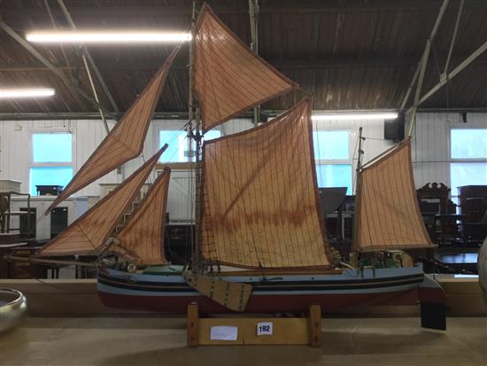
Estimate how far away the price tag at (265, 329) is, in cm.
153.3
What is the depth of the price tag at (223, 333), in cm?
153.1
